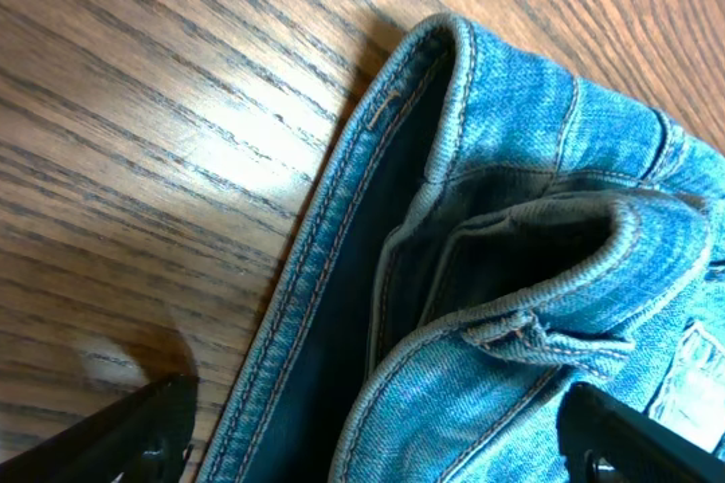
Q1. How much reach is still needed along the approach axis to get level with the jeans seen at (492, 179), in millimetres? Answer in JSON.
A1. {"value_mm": 20}

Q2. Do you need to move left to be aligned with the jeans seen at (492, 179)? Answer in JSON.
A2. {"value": false}

